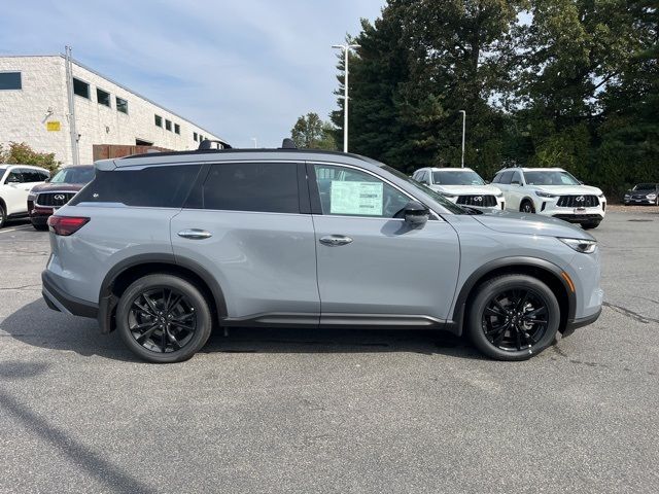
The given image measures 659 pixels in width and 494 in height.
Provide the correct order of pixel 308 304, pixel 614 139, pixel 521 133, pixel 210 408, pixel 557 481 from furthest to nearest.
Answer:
pixel 521 133 > pixel 614 139 > pixel 308 304 > pixel 210 408 > pixel 557 481

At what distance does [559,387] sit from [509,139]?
3587 cm

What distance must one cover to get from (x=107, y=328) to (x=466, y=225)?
124 inches

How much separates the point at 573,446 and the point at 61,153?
33.4 m

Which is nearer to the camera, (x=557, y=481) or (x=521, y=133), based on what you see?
(x=557, y=481)

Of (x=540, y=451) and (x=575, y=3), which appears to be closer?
(x=540, y=451)

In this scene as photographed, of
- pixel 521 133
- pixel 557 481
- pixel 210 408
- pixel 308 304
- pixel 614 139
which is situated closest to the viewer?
pixel 557 481

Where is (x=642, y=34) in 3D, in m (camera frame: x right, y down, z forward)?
(19.94, -13.57, 29.95)

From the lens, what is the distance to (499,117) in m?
37.2

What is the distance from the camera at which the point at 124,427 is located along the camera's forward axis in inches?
118

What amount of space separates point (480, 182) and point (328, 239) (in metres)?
10.4

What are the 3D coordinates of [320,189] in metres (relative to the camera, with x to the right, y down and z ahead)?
(-0.07, -0.48, 3.95)

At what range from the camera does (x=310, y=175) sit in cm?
398

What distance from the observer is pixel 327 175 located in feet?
13.1

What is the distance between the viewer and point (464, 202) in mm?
11961

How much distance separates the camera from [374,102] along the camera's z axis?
133ft

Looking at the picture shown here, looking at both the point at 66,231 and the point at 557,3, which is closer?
the point at 66,231

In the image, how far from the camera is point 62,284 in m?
4.05

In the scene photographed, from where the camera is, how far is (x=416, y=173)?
613 inches

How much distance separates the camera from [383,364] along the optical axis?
3941mm

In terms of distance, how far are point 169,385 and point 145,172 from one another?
5.99 ft

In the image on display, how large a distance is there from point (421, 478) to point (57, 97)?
33457mm

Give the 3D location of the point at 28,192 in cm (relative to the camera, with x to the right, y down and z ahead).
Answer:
(-885, -159, 1379)
